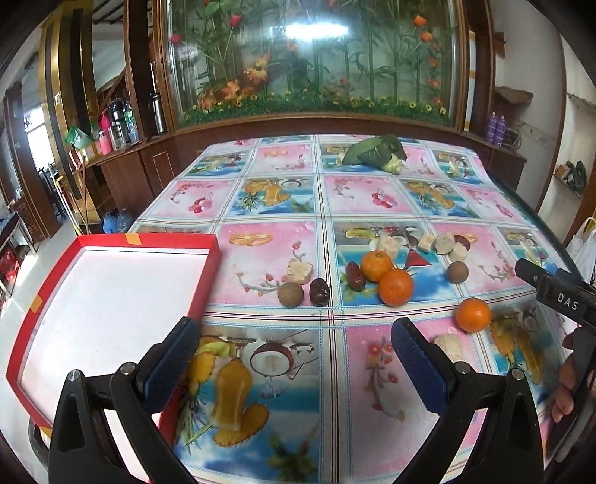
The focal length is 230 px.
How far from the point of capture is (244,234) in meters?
0.284

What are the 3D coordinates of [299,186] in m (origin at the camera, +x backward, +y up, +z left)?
(-0.377, 0.111, -0.007)

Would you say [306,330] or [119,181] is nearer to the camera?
[306,330]

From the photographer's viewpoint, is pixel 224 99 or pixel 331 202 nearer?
pixel 331 202

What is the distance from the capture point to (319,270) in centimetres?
23.5

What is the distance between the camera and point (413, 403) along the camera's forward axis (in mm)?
127

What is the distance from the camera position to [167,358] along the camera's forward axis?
0.073 meters

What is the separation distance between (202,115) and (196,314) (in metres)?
1.379

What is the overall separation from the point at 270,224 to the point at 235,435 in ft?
0.794

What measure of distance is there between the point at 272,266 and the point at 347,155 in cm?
30.7

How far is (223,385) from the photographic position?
0.148 m

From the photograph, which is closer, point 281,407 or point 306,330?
point 281,407

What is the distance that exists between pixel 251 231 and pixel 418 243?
211mm

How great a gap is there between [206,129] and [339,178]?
1.103 metres

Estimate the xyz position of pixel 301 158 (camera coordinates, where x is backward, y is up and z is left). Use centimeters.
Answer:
(-47.3, 20.5, -1.2)

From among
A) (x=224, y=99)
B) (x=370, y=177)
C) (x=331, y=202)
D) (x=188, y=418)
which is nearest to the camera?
(x=188, y=418)

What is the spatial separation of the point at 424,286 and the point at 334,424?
16.0cm

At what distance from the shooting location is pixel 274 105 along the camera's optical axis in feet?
3.661

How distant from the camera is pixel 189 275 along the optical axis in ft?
0.742

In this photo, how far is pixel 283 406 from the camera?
0.137 metres

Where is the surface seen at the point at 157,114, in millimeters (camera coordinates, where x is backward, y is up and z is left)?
(-1113, 913, 915)

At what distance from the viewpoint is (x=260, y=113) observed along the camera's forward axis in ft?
3.694

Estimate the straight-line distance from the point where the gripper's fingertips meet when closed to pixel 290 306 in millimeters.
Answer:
65

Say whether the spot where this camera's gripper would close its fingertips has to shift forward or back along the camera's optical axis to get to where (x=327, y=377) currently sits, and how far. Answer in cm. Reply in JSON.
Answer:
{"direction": "forward", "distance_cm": 2.1}

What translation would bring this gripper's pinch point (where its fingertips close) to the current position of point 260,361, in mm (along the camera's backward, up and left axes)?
(-33, -51, 27)

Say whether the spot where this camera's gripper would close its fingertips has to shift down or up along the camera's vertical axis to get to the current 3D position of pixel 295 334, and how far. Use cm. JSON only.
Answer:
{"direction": "down", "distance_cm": 3.4}

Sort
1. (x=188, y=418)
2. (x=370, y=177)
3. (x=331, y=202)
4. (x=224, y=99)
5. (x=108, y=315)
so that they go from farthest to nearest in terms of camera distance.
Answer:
1. (x=224, y=99)
2. (x=370, y=177)
3. (x=331, y=202)
4. (x=108, y=315)
5. (x=188, y=418)
